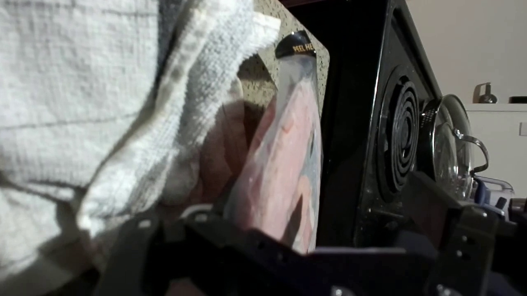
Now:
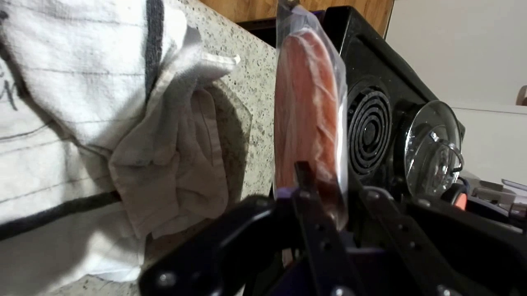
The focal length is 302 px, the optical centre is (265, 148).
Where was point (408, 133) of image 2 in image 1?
[433, 132]
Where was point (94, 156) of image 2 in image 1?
[44, 203]
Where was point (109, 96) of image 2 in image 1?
[78, 63]
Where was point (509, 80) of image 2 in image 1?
[465, 81]
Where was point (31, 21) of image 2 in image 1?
out of view
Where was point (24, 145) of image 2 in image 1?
out of view
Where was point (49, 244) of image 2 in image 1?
out of view
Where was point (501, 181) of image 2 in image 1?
hidden
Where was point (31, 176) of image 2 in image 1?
out of view
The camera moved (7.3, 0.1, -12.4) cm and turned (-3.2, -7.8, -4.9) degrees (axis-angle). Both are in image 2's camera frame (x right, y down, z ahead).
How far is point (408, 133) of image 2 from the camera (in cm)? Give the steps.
In image 1: (433, 132)
Lens distortion: small
Corrected for the turn = (433, 132) rotated by (3.2, 7.8, 4.9) degrees = (494, 130)
Disparity in x = 494 - 408 = 86 px
Pixels from centre = 494 - 265 = 229 px
Depth = (focal length · move right - pixels from centre · move ahead) / disparity = (302 · 7.3 - 229 · (-12.4)) / 86 = (2204.6 - (-2839.6)) / 86 = 5044.2 / 86 = 58.7 cm
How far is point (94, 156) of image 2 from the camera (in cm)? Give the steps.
In image 1: (44, 203)
Lens distortion: small
Corrected for the turn = (44, 203) rotated by (3.2, 7.8, 4.9) degrees = (100, 166)
Disparity in y = 166 - 156 = 10 px
Pixels from centre = 166 - 148 = 18 px
Depth = (focal length · move down - pixels from centre · move ahead) / disparity = (302 · 0.1 - 18 · (-12.4)) / 10 = (30.2 - (-223.2)) / 10 = 253.4 / 10 = 25.3 cm
